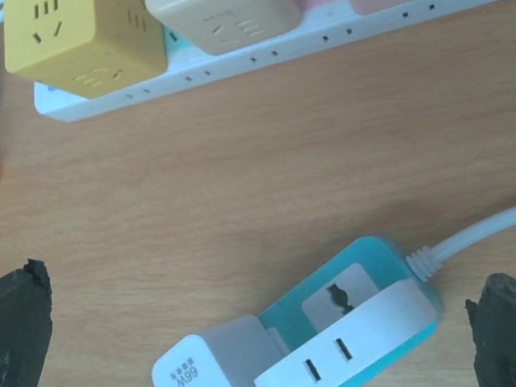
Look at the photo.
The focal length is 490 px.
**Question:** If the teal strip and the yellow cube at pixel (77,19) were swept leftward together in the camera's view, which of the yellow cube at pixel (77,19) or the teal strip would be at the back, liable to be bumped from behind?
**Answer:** the teal strip

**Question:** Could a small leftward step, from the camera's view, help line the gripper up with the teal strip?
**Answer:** no

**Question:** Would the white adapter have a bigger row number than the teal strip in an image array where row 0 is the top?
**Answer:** yes

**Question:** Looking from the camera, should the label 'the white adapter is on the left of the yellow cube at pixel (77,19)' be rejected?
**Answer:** yes

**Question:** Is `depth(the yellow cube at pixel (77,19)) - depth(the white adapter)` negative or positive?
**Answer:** positive

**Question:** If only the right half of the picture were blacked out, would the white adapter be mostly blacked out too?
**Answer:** yes

